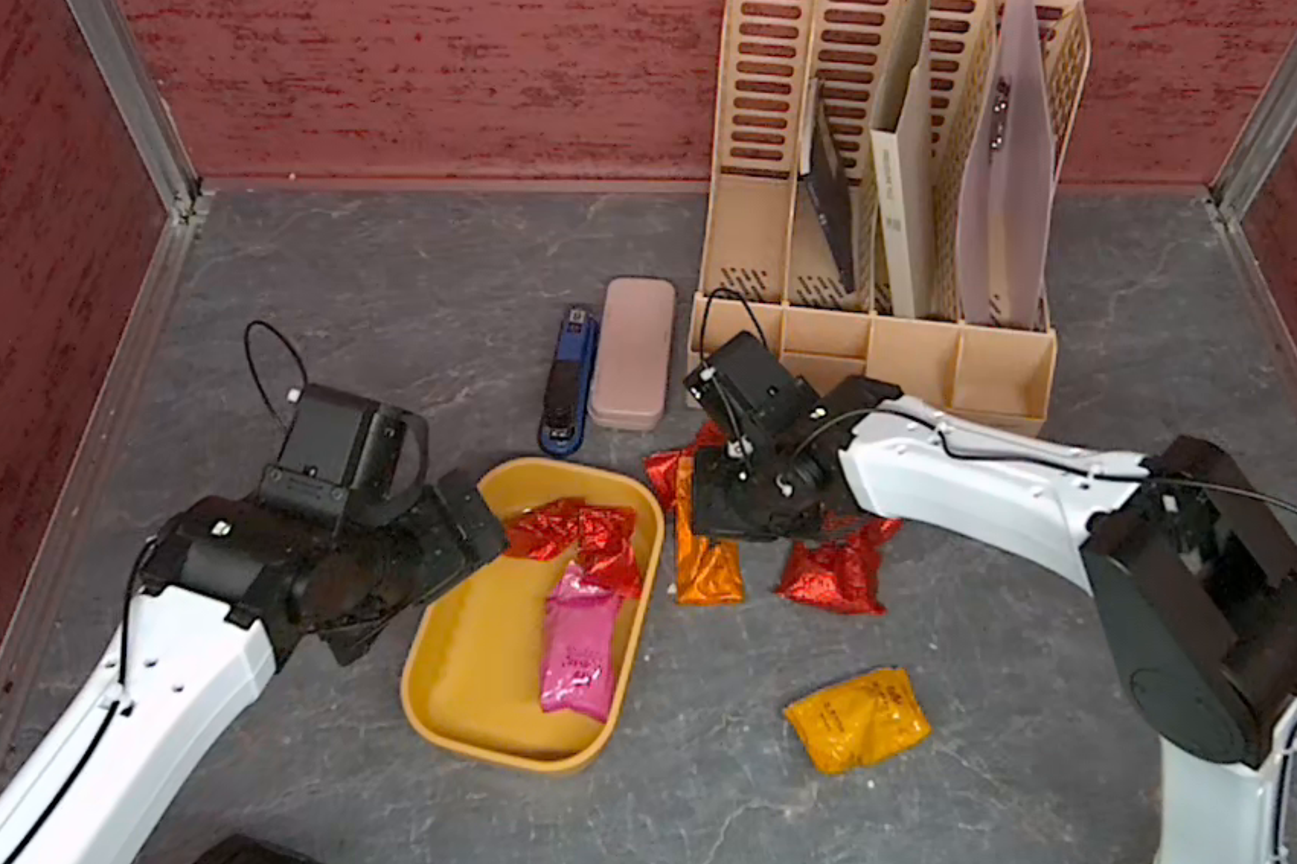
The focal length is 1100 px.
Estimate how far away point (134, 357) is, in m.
1.127
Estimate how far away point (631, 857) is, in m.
0.807
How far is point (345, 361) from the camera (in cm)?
108.4
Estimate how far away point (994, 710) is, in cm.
87.9
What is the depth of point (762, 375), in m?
0.757
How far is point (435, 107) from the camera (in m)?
1.191
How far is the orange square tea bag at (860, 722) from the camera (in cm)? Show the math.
Edge pixels: (802, 743), (918, 700)
Actual size ≈ 9.5 cm
Size in the image = √((918 − 802)² + (743 − 700)²) = 124 px
Distance from the camera = focal length × actual size / size in the image = 1100 × 9.5 / 124 = 84.3 cm
